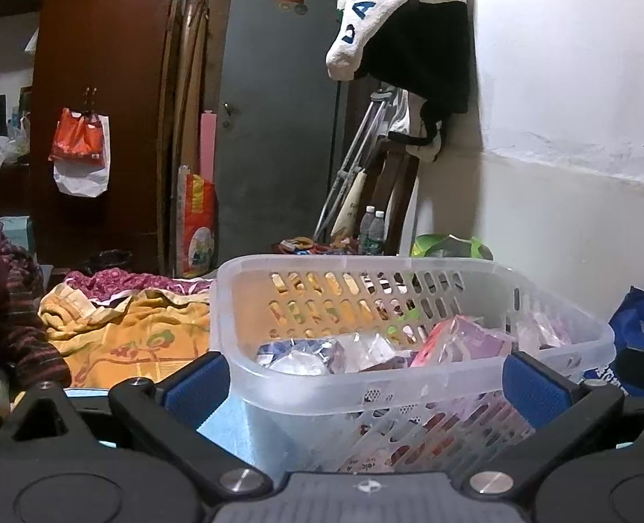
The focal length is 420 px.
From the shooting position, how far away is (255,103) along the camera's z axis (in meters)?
2.457

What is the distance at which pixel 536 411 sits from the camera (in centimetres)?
10.7

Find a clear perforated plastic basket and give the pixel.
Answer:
(264, 396)

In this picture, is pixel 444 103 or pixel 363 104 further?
pixel 363 104

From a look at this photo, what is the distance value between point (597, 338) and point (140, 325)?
0.945m

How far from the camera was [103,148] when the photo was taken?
194.3 centimetres

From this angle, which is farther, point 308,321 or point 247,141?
point 247,141

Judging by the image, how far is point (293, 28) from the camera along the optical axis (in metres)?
2.338

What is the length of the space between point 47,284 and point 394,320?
1142mm

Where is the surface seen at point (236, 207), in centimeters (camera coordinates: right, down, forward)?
(-54.5, -34.0, 262.6)

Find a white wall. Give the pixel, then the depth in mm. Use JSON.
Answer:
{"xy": [592, 113], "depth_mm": 775}

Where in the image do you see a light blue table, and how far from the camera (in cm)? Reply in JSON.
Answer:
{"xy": [230, 424], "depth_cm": 33.3}

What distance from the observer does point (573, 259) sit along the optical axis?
864mm

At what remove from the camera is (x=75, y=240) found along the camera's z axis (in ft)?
6.838

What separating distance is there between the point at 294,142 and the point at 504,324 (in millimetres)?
2393

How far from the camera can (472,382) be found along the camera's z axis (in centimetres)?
21.2

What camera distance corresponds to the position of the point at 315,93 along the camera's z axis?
2540mm

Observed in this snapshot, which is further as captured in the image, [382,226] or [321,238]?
[321,238]

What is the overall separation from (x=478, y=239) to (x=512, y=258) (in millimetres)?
168

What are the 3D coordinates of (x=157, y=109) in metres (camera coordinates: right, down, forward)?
(-0.889, -0.796, 2.015)
